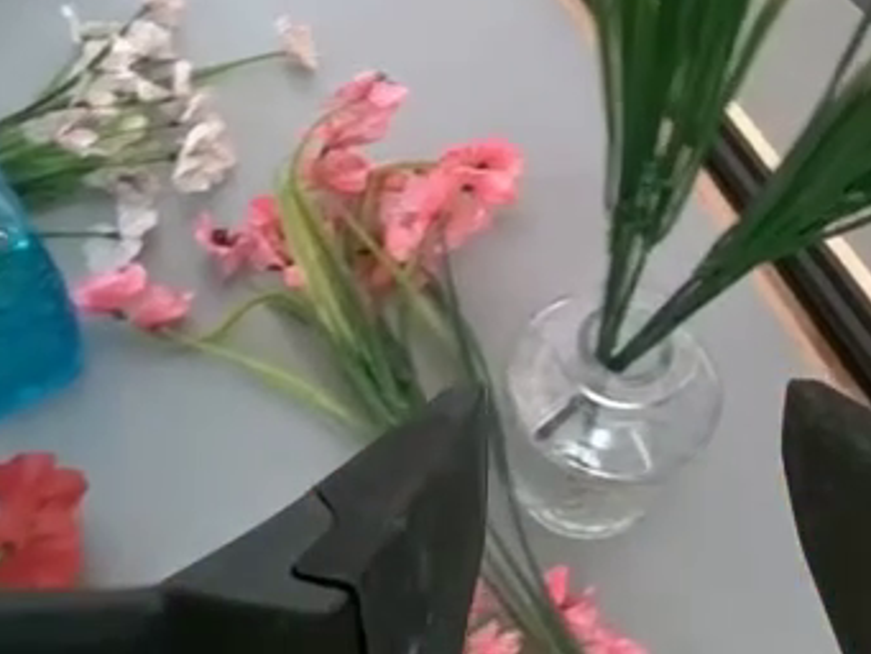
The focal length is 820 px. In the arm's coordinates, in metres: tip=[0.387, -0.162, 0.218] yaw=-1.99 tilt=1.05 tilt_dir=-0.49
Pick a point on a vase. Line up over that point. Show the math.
Vase: at (609, 427)
Where the gripper would land: below the image
Error right in the image ≈ 0.021 m
Error up in the image ≈ 0.076 m
Image right, in the arm's axes = (cos(yaw), sin(yaw)) = (cos(-1.99), sin(-1.99)) = (-0.407, -0.913)
Image up, in the arm's axes = (-sin(yaw), cos(yaw)) = (0.913, -0.407)
Move = error right × image right + error up × image up = 0.021 × (-0.407, -0.913) + 0.076 × (0.913, -0.407) = (0.061, -0.050) m
Goal = tip + move = (0.387, -0.162) + (0.061, -0.050) = (0.448, -0.212) m
Distance to move = √(0.061² + (-0.050)²) = 0.079 m
Already lined up (within 0.02 m)? 0.079 ≥ 0.02, so no
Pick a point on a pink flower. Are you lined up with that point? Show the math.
Pink flower: at (108, 289)
Where the gripper would land: below the image
Error right in the image ≈ -0.176 m
Error up in the image ≈ 0.156 m
Image right, in the arm's axes = (cos(yaw), sin(yaw)) = (cos(-1.99), sin(-1.99)) = (-0.407, -0.913)
Image up, in the arm's axes = (-sin(yaw), cos(yaw)) = (0.913, -0.407)
Move = error right × image right + error up × image up = -0.176 × (-0.407, -0.913) + 0.156 × (0.913, -0.407) = (0.214, 0.097) m
Goal = tip + move = (0.387, -0.162) + (0.214, 0.097) = (0.601, -0.065) m
Distance to move = √(0.214² + 0.097²) = 0.235 m
Lined up (within 0.02 m)? 0.235 ≥ 0.02, so no
